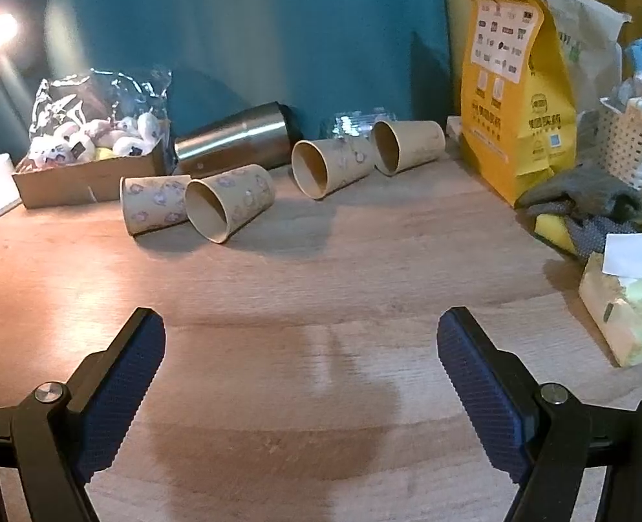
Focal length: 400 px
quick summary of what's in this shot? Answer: Two dark gripper fingers reach over a wooden table with paper cups lying on their sides, a metal tumbler, a box of small white items and a tall bag at the back.
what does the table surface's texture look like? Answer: It has a light wood-grain look.
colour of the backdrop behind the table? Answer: Teal blue
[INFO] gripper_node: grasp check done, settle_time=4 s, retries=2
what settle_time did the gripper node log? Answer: The logged settle_time is 4 s.
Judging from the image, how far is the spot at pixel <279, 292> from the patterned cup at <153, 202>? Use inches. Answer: My estimate is 7.0 in.
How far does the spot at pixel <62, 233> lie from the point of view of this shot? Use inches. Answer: About 17.5 in from the camera.
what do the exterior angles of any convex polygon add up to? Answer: 360 degrees
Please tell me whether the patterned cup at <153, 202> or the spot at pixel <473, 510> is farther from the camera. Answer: The patterned cup at <153, 202> is deeper.
